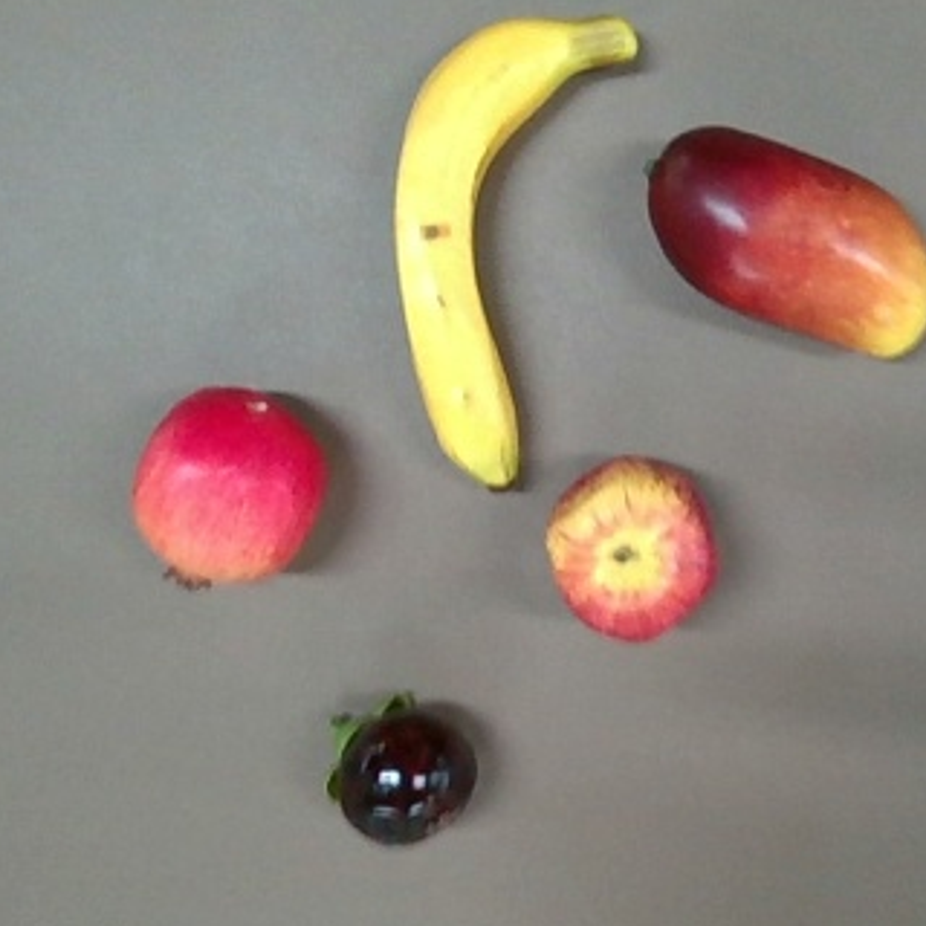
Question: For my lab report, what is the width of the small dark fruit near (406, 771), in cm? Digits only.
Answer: 5.8

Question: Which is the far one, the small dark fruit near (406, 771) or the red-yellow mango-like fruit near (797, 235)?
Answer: small dark fruit

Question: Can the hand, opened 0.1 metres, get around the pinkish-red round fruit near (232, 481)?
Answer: yes

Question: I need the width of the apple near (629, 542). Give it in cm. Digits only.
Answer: 6.6

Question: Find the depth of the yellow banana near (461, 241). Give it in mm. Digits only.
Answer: 441

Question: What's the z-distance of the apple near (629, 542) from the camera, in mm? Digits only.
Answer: 435

